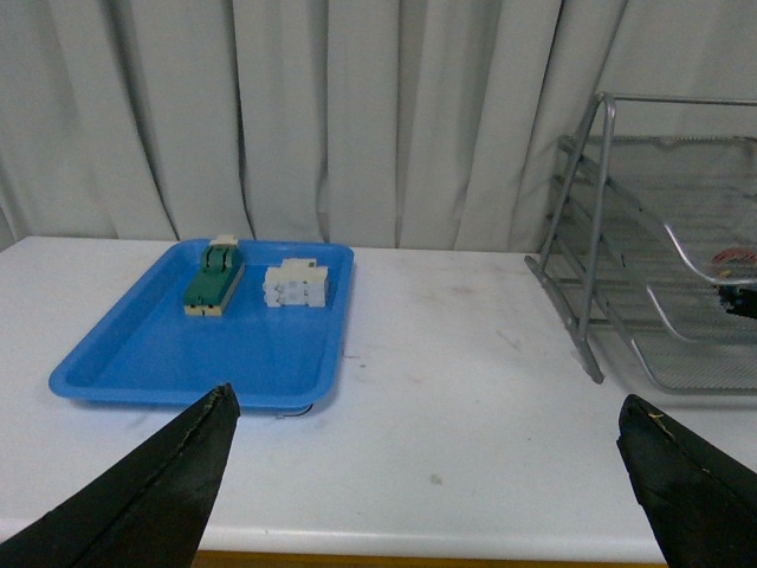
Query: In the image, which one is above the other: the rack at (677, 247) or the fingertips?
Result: In the image, the rack at (677, 247) is above the fingertips.
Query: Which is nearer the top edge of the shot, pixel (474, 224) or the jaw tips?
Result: Pixel (474, 224) is closer to the top edge than the jaw tips.
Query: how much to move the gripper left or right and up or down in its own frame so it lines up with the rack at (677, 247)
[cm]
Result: You'd move 22.8 cm to the right and 8.6 cm down.
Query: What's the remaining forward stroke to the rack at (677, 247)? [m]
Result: 0.260 m more.
